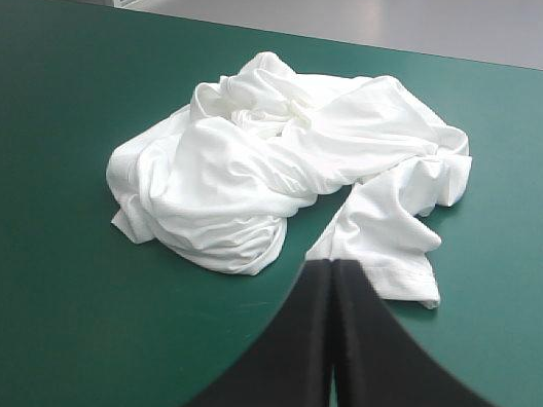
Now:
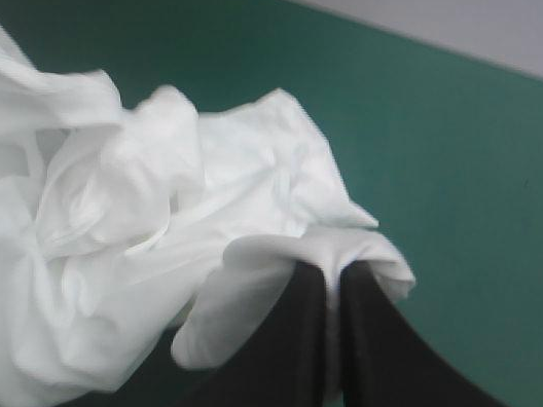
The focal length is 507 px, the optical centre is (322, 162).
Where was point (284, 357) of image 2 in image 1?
on the gripper
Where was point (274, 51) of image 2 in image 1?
[346, 59]
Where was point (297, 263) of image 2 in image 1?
on the gripper
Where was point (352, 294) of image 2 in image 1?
on the gripper
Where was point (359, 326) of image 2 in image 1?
on the gripper
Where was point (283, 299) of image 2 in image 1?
on the gripper
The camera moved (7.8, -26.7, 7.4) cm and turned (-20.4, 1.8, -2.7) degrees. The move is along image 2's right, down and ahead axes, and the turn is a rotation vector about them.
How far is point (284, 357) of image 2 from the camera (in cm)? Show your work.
Same point in image 1: it moves with the camera, so can't triangulate
Depth by eye ≈ 7.8 cm
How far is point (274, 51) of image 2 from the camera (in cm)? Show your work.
Same point in image 1: (346, 59)
Lens distortion: small
Corrected for the turn = (346, 59) rotated by (20.4, -1.8, 2.7) degrees = (343, -152)
Shift in y = -152 - 51 = -203 px
Pixels from centre = -152 - 162 = -314 px
Depth = (focal length * move down - pixels from centre * move ahead) / shift = (507 * (-26.7) - (-314) * 7.4) / (-203) = (-13536.9 - (-2323.6)) / (-203) = -11213.3 / (-203) = 55.2 cm
